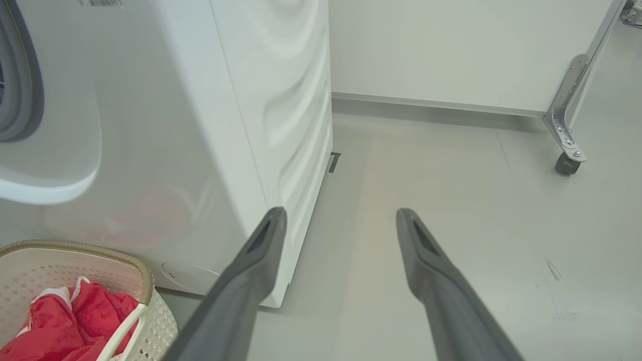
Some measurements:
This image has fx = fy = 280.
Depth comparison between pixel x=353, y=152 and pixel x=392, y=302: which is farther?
pixel x=353, y=152
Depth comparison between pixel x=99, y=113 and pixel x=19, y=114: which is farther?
pixel x=19, y=114
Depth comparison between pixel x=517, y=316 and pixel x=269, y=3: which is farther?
pixel x=517, y=316
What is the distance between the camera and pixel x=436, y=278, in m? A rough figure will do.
0.08
